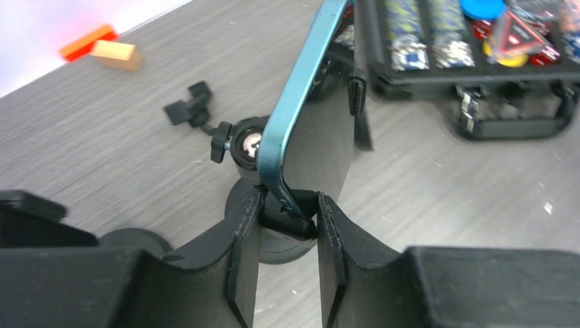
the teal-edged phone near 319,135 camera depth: 4.7 in
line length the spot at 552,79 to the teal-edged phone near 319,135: 14.9 in
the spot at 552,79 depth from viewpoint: 13.5 in
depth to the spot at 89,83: 16.0 in
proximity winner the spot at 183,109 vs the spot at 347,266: the spot at 347,266
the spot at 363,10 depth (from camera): 15.8 in
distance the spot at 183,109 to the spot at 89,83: 6.6 in
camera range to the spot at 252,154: 6.2 in
